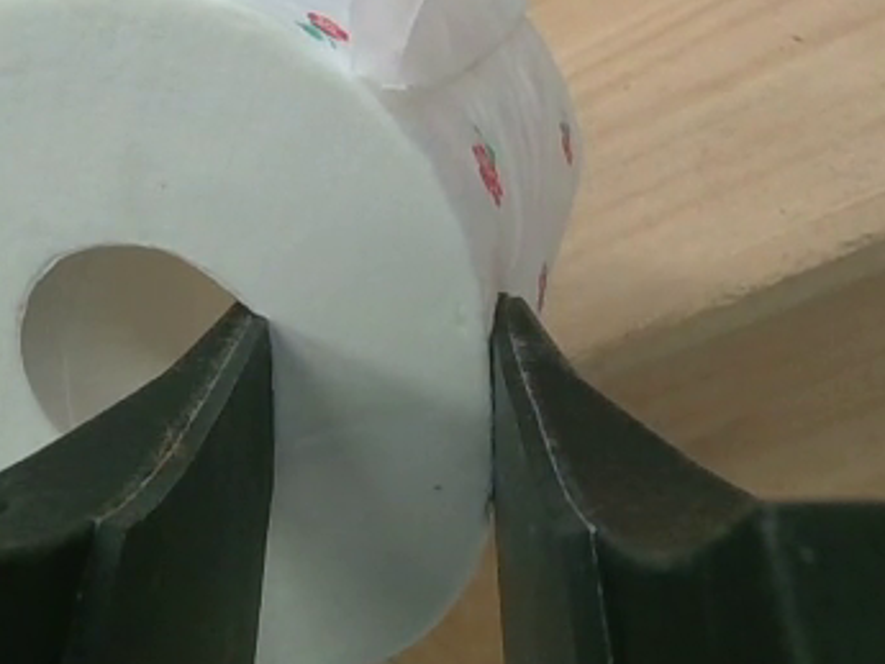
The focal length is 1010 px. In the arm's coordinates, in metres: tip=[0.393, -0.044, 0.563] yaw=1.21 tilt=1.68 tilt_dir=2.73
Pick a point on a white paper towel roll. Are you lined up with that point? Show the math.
White paper towel roll: pixel (91, 149)
Where the gripper would land, going straight down: (387, 313)
Gap right in the image ≈ -0.020 m
Gap up in the image ≈ 0.000 m
Image right, in the arm's axes = (cos(yaw), sin(yaw)) = (cos(1.21), sin(1.21)) = (0.353, 0.936)
Image up, in the arm's axes = (-sin(yaw), cos(yaw)) = (-0.936, 0.353)
Move = gap right × image right + gap up × image up = -0.020 × (0.353, 0.936) + 0.000 × (-0.936, 0.353) = (-0.007, -0.019) m
New position = tip + move = (0.393, -0.044) + (-0.007, -0.019) = (0.386, -0.063) m
Distance to move = √((-0.007)² + (-0.019)²) = 0.02025 m
Lined up (within 0.02 m)? 0.02025 ≥ 0.02, so no
